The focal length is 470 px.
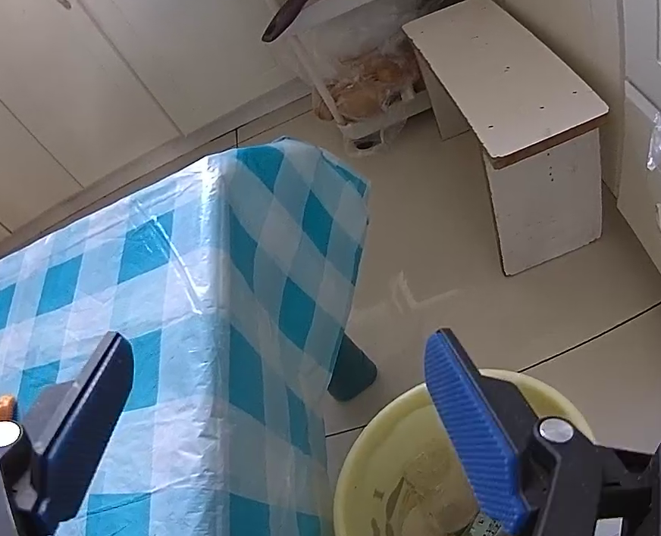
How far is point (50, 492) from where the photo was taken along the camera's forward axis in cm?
6.3

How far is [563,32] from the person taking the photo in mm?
502

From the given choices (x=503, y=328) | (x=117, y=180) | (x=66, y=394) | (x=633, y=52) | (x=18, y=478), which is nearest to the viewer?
(x=18, y=478)

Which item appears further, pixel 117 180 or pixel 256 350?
pixel 117 180

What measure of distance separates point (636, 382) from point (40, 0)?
1308 millimetres

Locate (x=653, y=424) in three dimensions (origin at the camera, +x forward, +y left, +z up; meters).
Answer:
(0.476, -0.423, -0.213)

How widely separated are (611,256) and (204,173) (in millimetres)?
596

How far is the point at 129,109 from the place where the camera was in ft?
3.40

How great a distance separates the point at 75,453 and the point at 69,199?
138.6cm

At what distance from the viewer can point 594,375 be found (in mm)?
548

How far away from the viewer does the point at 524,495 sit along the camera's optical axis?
6.9cm

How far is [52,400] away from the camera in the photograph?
0.08m

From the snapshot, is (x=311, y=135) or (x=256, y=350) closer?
(x=256, y=350)

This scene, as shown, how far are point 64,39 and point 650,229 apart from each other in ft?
3.85

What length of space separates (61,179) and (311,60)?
0.84 m

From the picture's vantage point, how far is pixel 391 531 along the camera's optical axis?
433 millimetres

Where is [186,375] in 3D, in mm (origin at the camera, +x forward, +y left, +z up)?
(265, 84, -66)

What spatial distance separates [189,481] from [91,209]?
1.26m

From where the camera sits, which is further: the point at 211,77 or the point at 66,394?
the point at 211,77

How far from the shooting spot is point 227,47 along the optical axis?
3.145ft

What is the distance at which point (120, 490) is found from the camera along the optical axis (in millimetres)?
236

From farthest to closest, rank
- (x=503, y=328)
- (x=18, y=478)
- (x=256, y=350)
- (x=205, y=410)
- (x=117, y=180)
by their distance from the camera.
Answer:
(x=117, y=180) > (x=503, y=328) > (x=256, y=350) > (x=205, y=410) > (x=18, y=478)

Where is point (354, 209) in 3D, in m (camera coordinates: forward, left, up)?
(0.577, -0.030, 0.072)
